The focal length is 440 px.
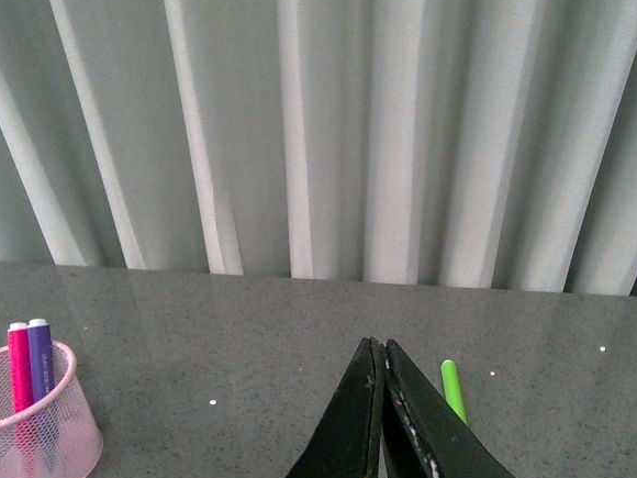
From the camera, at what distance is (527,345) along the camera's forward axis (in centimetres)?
50.0

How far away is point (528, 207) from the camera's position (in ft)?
1.908

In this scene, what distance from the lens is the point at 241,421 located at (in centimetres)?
41.3

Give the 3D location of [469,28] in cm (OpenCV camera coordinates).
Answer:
(16.9, -23.6, 49.0)

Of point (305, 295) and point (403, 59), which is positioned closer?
point (403, 59)

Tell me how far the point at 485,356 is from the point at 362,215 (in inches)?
9.96

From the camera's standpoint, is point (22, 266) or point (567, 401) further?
point (22, 266)

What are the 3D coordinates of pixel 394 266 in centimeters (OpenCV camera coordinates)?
(10.9, 3.9, 62.1)

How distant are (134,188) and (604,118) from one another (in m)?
0.588

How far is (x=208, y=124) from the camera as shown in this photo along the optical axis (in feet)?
1.780

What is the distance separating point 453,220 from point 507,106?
0.535ft

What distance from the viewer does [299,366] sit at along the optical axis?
477 mm

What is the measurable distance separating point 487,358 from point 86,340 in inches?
18.66

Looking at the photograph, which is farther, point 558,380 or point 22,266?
point 22,266

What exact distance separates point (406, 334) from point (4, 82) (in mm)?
572

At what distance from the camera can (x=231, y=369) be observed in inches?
18.80

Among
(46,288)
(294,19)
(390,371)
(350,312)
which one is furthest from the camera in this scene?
(46,288)

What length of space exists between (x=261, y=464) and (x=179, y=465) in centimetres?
7.2

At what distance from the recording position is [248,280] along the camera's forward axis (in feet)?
2.096

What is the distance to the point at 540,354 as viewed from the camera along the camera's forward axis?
1.594 feet

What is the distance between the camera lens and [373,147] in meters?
0.552

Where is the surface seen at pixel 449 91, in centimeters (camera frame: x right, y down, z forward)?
(16.0, -17.9, 53.2)

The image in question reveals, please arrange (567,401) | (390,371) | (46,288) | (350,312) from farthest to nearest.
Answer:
(46,288) → (350,312) → (567,401) → (390,371)
